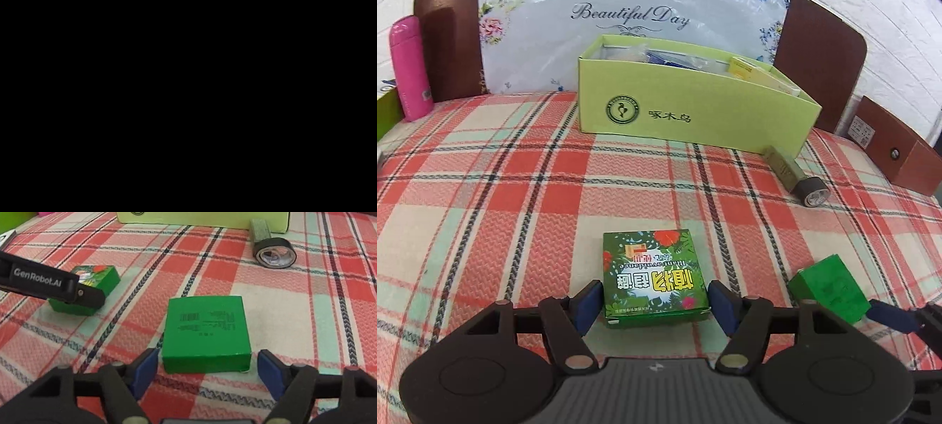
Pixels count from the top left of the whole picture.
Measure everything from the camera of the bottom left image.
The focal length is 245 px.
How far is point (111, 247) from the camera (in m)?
0.326
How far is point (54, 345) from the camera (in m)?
0.186
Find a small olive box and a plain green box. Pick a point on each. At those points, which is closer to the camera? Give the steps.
Small olive box: at (260, 229), depth ≈ 29.0 cm
Plain green box: at (207, 334), depth ≈ 16.8 cm
Depths: 16.8 < 29.0
Closer: plain green box
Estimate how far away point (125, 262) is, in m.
0.290
